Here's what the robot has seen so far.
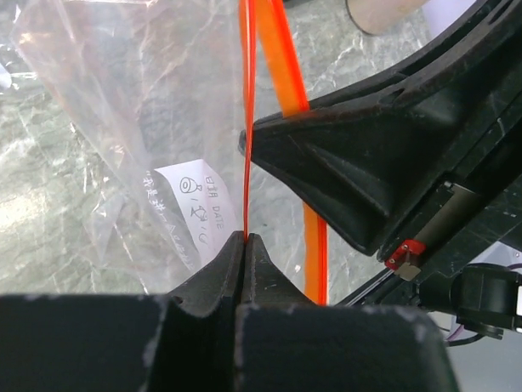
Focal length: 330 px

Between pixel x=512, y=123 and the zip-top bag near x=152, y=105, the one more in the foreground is pixel x=512, y=123.
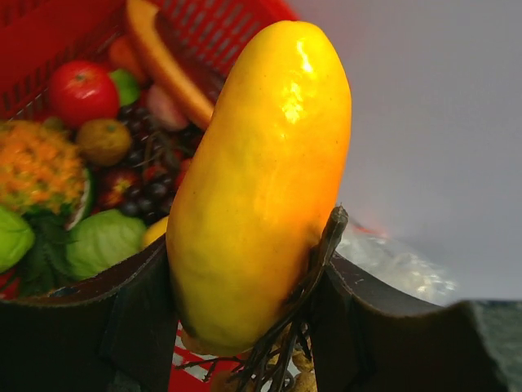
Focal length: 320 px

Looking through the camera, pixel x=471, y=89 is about 0.42 metres away.
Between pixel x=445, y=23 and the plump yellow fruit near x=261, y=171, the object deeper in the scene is pixel x=445, y=23.
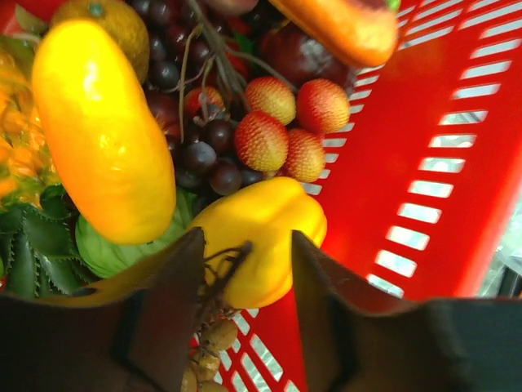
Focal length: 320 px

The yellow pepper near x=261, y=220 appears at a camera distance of 0.19 metres.
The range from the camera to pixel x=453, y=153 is 0.18 metres.
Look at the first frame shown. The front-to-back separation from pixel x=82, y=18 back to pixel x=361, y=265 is 0.14 metres.
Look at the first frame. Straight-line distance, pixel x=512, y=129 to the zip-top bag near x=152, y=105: 0.33 metres.
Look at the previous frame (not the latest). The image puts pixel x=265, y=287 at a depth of 0.09 metres.
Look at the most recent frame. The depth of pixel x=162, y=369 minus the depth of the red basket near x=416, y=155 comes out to -0.12 metres.
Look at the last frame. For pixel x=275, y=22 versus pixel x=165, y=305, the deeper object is pixel x=275, y=22.
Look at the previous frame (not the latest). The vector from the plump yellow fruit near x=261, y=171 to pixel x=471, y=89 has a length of 0.46 metres.
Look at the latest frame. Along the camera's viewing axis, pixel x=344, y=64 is 0.23 metres out.
